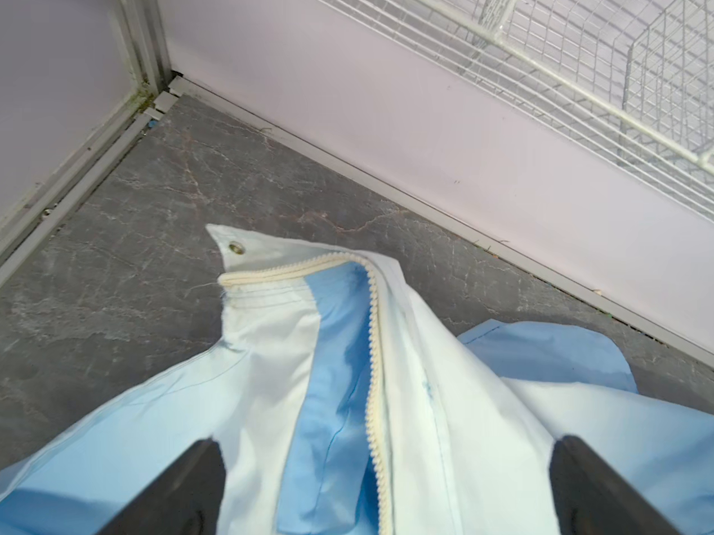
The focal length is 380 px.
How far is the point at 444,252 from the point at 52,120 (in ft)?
1.473

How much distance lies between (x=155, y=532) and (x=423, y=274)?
1.336 ft

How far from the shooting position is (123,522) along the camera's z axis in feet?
0.226

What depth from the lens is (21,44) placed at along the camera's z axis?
1.121 ft

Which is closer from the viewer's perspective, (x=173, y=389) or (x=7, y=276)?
(x=173, y=389)

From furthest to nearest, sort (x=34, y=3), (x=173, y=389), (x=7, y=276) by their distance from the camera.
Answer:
(x=7, y=276), (x=34, y=3), (x=173, y=389)

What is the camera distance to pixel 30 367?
0.338 metres

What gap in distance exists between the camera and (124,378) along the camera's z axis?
0.350m

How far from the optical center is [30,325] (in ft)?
1.142

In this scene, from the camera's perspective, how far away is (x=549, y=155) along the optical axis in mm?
388

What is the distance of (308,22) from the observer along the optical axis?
1.205 feet

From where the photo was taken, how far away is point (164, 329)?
37.1 centimetres

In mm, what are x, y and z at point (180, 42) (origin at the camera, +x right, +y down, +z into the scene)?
(-207, -251, 451)

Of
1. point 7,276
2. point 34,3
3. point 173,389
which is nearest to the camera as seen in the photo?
point 173,389

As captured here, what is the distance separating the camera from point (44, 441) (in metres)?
0.324

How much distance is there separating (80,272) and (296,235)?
20.4 cm

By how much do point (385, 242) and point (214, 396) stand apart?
0.817 feet

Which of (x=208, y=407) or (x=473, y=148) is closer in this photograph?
(x=208, y=407)

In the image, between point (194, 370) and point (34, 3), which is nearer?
point (194, 370)

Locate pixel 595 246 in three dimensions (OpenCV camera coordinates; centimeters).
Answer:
(30.5, -2.6, 46.3)

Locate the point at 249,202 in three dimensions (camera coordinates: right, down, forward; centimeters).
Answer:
(-11.9, -7.1, 43.6)

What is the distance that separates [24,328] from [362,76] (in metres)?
0.379

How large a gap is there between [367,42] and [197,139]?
22.5 centimetres
